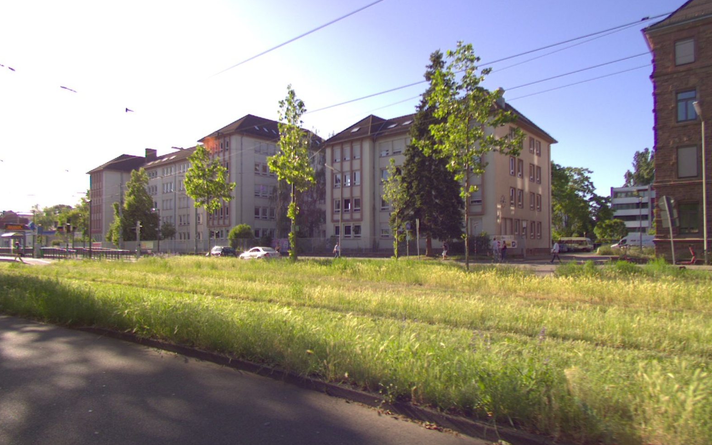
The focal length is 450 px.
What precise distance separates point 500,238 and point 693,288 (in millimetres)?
36901

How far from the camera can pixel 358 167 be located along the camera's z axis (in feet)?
185

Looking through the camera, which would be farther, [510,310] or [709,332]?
[510,310]

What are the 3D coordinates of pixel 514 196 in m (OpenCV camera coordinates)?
(17.09, -2.74, 49.63)

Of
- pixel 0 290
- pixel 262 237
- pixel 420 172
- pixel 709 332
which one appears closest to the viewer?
pixel 709 332

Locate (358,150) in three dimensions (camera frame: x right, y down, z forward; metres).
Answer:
(0.34, -8.68, 56.82)

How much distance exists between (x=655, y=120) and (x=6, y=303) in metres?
38.4

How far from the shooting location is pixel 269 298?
1067 centimetres

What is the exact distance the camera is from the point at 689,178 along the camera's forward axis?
31.8m

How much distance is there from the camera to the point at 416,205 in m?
43.5

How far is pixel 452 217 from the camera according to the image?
39485 mm

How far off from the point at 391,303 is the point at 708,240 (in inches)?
1237

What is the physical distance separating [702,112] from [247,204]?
52866 mm

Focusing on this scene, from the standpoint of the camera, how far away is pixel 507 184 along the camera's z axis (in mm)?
47983

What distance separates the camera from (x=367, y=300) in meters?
9.65

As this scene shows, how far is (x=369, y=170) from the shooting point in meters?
55.6

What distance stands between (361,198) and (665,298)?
46.4 meters

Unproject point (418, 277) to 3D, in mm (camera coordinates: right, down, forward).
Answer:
(2123, 1820, 15648)

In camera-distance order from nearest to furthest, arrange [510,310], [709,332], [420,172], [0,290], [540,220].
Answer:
[709,332]
[510,310]
[0,290]
[420,172]
[540,220]

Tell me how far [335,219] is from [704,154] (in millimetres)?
37946

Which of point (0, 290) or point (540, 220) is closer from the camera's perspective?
point (0, 290)

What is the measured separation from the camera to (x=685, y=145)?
32.2 m

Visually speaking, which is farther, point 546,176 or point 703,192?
point 546,176
